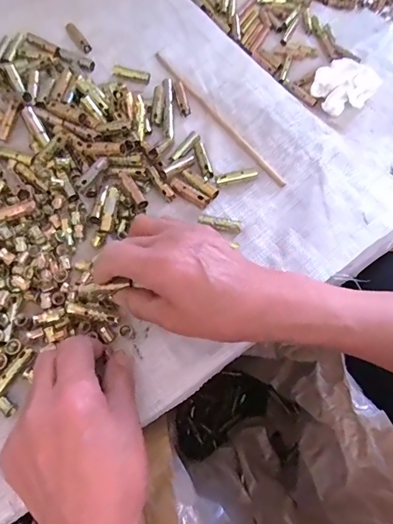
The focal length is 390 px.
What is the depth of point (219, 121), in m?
0.404
